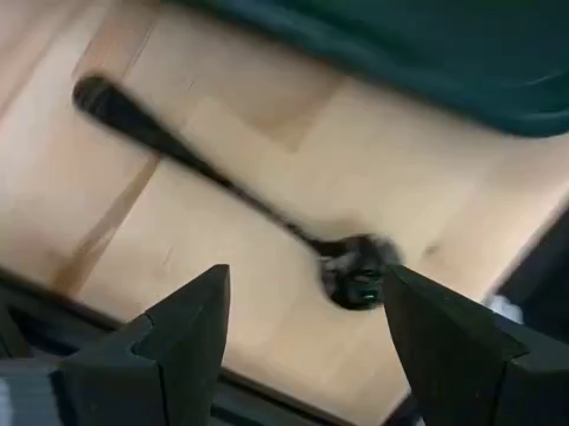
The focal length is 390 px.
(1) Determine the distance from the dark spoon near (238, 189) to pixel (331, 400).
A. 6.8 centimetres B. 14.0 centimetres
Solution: B
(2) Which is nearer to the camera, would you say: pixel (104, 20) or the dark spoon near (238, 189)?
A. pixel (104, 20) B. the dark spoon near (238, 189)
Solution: A
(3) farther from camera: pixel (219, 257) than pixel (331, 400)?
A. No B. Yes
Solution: A
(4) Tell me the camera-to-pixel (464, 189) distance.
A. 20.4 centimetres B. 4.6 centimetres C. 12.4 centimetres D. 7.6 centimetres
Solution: A
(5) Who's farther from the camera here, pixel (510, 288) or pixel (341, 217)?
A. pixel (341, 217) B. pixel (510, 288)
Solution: B
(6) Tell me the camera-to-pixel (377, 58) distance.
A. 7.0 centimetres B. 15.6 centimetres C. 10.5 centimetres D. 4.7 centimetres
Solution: B
